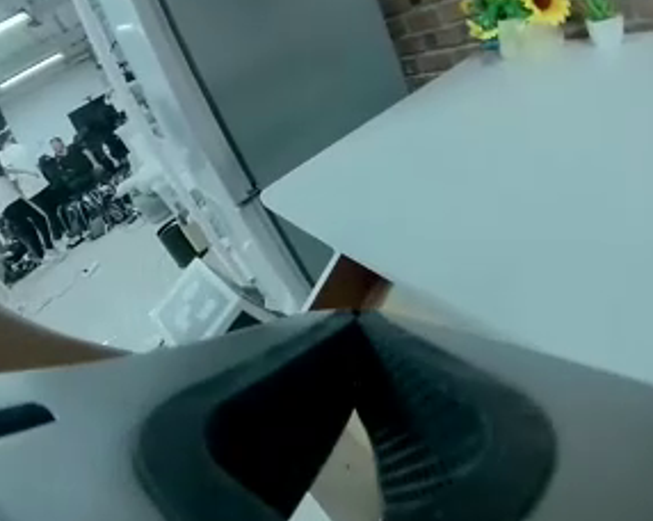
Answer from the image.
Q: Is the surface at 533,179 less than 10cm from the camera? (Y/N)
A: N
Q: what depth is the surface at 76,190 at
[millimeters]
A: About 3560mm from the camera.
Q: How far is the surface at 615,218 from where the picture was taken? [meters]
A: It's roughly 0.195m from the lens.
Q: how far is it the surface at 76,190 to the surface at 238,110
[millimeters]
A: Best guess: 4064mm.
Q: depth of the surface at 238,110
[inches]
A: That's 23.2in.
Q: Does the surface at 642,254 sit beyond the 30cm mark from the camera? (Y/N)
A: N
